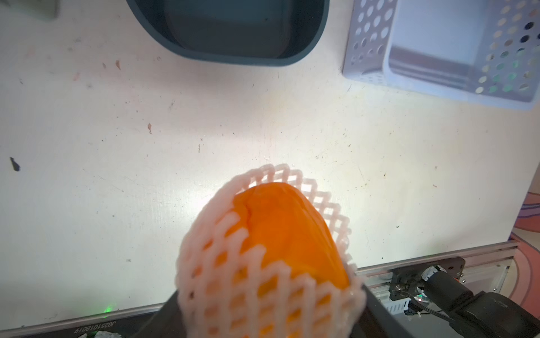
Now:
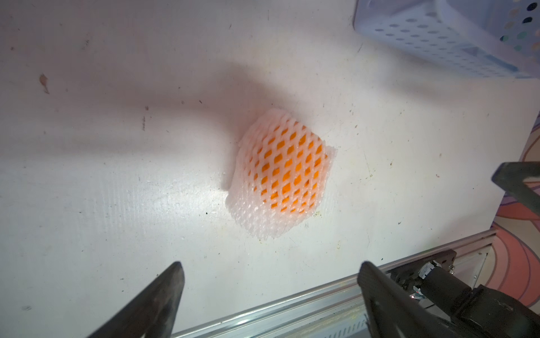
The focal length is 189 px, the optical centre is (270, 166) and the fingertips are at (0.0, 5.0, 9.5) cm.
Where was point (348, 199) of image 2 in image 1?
[346, 203]
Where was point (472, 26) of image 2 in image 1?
[417, 82]
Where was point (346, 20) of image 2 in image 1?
[337, 70]
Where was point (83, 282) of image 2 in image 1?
[159, 248]
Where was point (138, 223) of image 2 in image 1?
[192, 212]
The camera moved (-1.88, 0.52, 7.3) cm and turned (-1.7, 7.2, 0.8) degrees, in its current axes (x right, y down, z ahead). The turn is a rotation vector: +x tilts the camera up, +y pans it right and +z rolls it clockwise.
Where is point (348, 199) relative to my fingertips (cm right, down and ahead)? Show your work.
In image 1: (346, 203)
Lens distortion: small
Without the rotation = (346, 203) rotated by (1.7, -7.2, -0.8) degrees = (320, 195)
Disparity in x = 320 - 348 = -28 px
Pixels from centre = 320 - 270 = 50 px
Depth = (focal length · move right - pixels from centre · move ahead) / disparity = (189 · (-1.88) - 50 · 7.3) / (-28) = (-355.32 - 365) / (-28) = -720.32 / (-28) = 25.7 cm
Right of the camera ≈ 10.6 cm
Down from the camera ≈ 4.3 cm
Offset = (right, down, depth) - fingertips = (10.6, 4.3, 25.7) - (0.0, 5.0, 9.5) = (10.6, -0.7, 16.2) cm
Between the fingers? no
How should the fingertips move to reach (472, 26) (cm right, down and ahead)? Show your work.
In image 1: (417, 82)
Lens distortion: small
Without the rotation = (417, 82) rotated by (1.7, -7.2, -0.8) degrees = (383, 81)
Disparity in x = 383 - 472 = -89 px
Pixels from centre = 383 - 270 = 113 px
Depth = (focal length · move right - pixels from centre · move ahead) / disparity = (189 · (-1.88) - 113 · 7.3) / (-89) = (-355.32 - 824.9) / (-89) = -1180.22 / (-89) = 13.3 cm
Right of the camera ≈ 14.3 cm
Down from the camera ≈ -9.3 cm
Offset = (right, down, depth) - fingertips = (14.3, -9.3, 13.3) - (0.0, 5.0, 9.5) = (14.3, -14.3, 3.8) cm
Between the fingers? no
